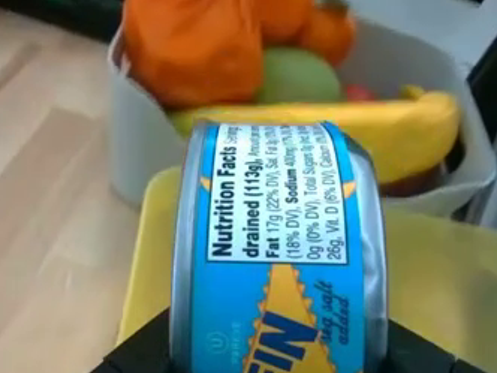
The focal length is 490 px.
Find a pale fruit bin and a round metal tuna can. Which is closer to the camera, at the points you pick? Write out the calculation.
Pale fruit bin: pixel (144, 137), depth ≈ 22.8 cm
Round metal tuna can: pixel (280, 303), depth ≈ 7.5 cm
Comparison: 7.5 < 22.8
Answer: round metal tuna can
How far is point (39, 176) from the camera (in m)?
0.28
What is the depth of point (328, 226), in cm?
7.9
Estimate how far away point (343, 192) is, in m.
0.08
